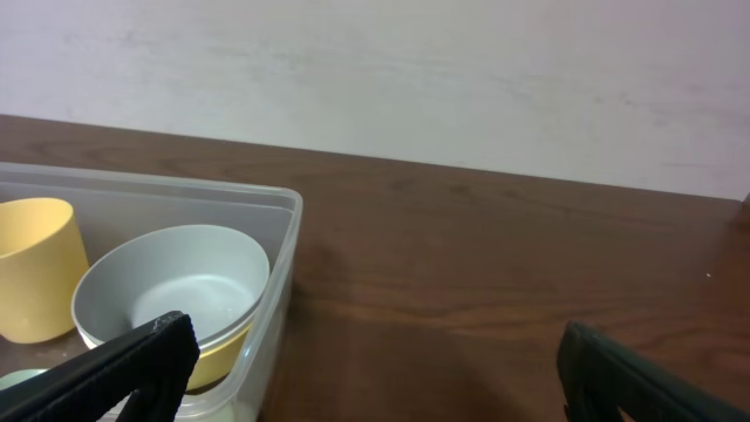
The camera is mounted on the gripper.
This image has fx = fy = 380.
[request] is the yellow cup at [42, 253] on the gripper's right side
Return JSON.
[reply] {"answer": false}
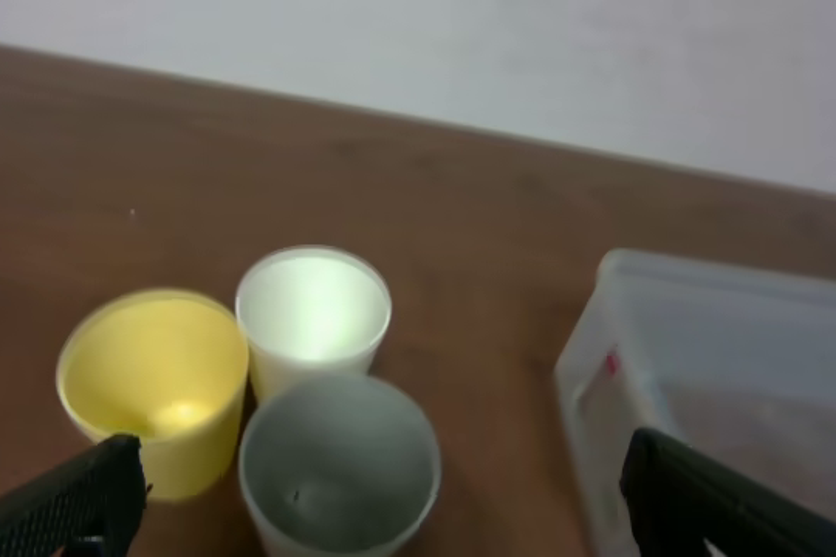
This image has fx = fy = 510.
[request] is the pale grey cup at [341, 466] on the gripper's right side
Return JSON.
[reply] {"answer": false}
